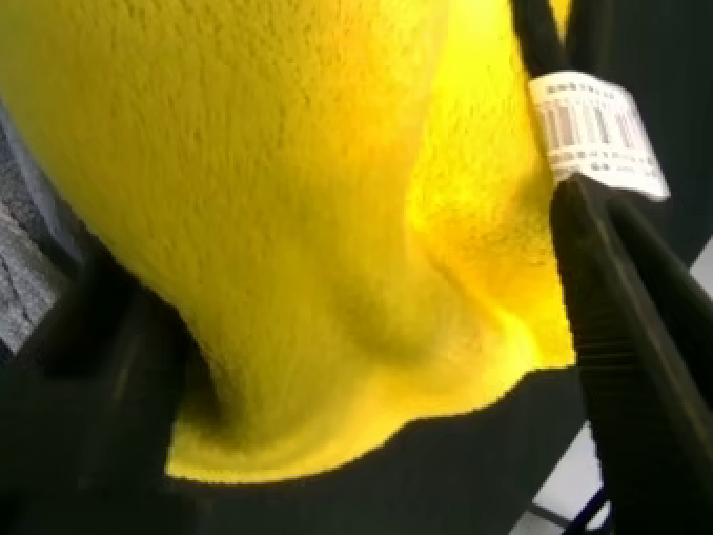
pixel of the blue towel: not in view
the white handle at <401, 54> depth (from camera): white handle not visible
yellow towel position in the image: <270, 74>
